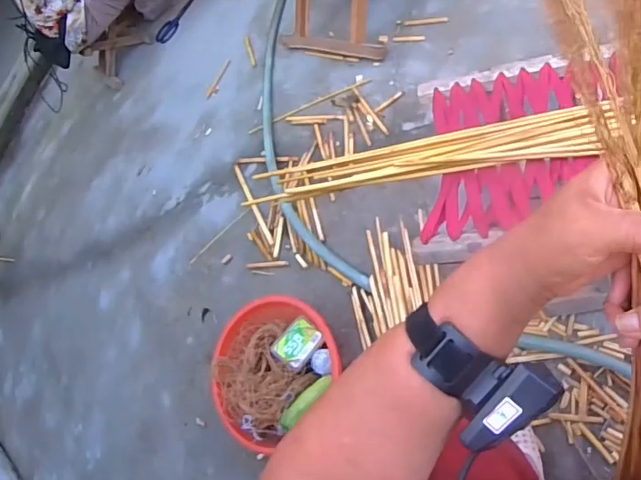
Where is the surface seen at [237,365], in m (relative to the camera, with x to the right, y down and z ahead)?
(-0.163, 0.231, 1.009)

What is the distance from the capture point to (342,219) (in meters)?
1.07

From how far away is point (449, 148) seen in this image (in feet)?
2.18

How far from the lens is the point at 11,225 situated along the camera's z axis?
2.00 m

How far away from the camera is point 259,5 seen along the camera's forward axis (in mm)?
1569

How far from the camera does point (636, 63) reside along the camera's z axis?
0.22 meters

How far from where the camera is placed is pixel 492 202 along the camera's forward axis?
0.60m

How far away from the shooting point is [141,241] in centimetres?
143.5

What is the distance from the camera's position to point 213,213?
1.31 m

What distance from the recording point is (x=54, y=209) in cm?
179.9

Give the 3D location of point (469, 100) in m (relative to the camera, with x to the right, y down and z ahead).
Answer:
(0.185, -0.176, 0.662)

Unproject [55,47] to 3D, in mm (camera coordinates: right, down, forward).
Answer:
(-969, -582, 1692)
